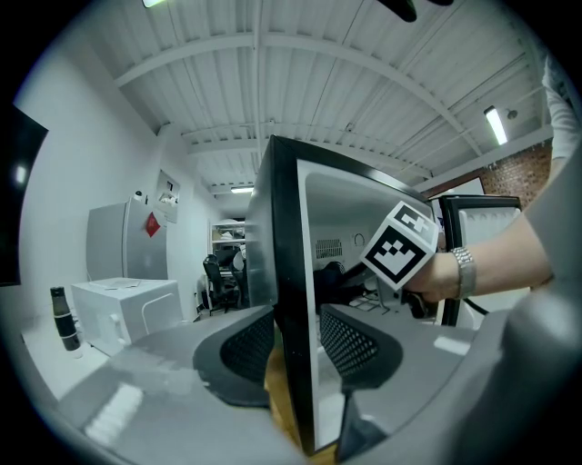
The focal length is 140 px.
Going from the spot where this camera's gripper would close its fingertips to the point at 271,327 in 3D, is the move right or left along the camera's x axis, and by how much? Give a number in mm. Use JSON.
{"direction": "left", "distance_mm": 29}

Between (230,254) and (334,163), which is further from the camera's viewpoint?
(230,254)

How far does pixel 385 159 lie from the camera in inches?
92.30

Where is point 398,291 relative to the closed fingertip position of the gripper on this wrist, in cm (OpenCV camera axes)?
(12.1, 1.7, 3.2)

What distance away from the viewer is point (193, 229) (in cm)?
228.5

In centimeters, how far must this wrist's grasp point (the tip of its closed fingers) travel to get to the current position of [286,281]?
2.9

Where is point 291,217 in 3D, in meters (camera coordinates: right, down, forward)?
(-0.004, -0.014, 0.099)

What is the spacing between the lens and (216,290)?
2.200 metres

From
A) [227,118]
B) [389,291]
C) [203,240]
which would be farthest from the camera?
[203,240]

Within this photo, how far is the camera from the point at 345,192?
158 mm

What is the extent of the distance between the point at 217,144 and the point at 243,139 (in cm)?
43.4

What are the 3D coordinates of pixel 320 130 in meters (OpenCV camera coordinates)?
(0.379, -1.672, 1.823)

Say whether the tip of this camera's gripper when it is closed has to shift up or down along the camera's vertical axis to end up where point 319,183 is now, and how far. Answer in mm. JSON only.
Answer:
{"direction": "up", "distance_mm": 106}

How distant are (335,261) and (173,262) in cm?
218.4

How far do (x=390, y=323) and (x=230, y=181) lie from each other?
3.872m

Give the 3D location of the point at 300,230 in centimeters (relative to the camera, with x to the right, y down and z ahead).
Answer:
(0.3, -0.5, 10.0)

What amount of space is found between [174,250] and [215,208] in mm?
2253

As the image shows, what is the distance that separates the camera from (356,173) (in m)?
0.135

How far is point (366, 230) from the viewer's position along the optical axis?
43.2cm

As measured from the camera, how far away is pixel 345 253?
1.271 feet

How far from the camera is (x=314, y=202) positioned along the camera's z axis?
0.613 ft

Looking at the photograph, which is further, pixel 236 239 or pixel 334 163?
pixel 236 239

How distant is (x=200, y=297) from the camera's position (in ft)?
7.539

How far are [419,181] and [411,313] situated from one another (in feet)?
15.343

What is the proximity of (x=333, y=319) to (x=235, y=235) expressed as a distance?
3.726 m

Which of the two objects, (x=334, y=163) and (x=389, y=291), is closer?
(x=334, y=163)

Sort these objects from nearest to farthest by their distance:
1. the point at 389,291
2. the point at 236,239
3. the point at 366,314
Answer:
the point at 366,314 → the point at 389,291 → the point at 236,239
